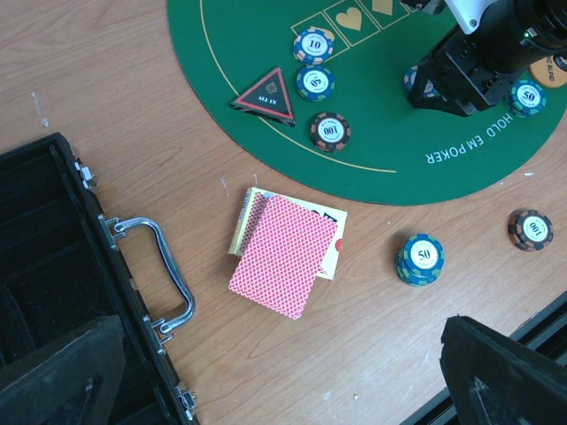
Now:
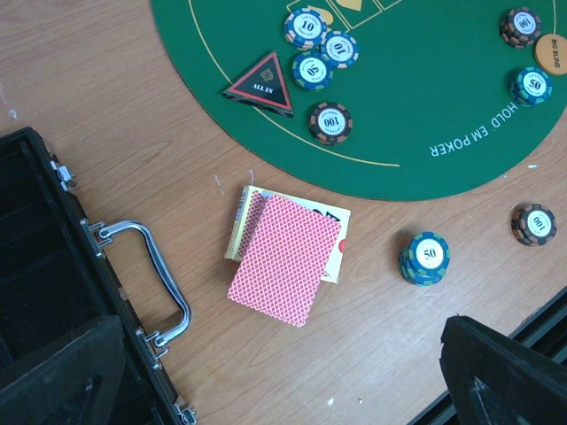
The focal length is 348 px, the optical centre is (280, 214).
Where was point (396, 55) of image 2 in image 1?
[393, 70]
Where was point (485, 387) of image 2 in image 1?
on the gripper
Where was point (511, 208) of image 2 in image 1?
[508, 214]
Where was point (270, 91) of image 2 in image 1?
[274, 102]
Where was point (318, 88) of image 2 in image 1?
[320, 97]
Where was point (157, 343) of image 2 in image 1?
[162, 330]
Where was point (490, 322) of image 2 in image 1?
[488, 324]
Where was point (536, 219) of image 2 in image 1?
[532, 224]
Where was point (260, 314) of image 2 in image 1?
[259, 308]
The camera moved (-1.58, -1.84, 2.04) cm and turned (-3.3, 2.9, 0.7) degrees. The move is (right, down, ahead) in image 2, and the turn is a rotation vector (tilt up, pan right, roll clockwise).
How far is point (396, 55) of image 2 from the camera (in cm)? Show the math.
Match in image 1: (393, 70)
Lens distortion: small
Corrected for the turn = (393, 70) rotated by (3.3, -2.9, -0.7) degrees = (375, 47)
Parallax in x = 375 - 396 = -21 px
Pixels from centre = 375 - 280 = 95 px
Depth = (focal length * move right - pixels from centre * move ahead) / parallax = (348 * (-1.58) - 95 * 2.04) / (-21) = (-549.84 - 193.8) / (-21) = -743.64 / (-21) = 35.4 cm
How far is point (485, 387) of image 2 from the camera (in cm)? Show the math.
Match in image 1: it moves with the camera, so can't triangulate
Depth by eye ≈ 7.9 cm
